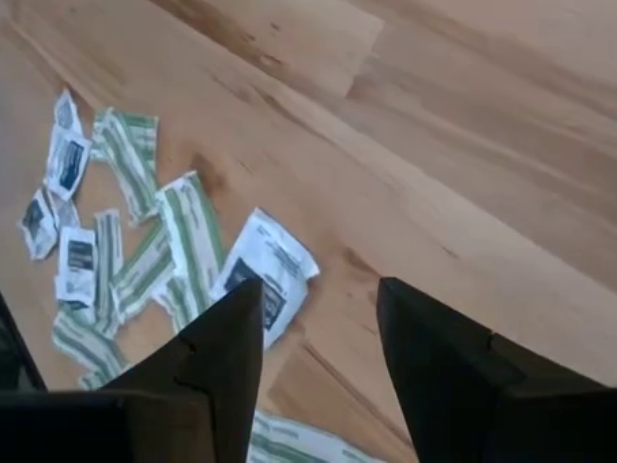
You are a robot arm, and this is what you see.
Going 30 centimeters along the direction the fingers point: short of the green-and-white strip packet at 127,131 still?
No
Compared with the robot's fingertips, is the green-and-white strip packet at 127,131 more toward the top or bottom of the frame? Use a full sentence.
The green-and-white strip packet at 127,131 is closer to the top edge than the robot's fingertips.
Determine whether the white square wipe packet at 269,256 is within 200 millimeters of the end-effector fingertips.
Yes
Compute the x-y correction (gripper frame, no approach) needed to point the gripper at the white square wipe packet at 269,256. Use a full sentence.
Aligning the claw with the white square wipe packet at 269,256 in the gripper frame takes 1.8 centimeters left and 3.7 centimeters down.
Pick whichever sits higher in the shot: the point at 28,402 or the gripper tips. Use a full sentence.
The gripper tips are higher in the shot.
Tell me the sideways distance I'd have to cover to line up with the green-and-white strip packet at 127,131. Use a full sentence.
Centering the tool tip on the green-and-white strip packet at 127,131 calls for a sideways translation of 11.6 centimeters left.
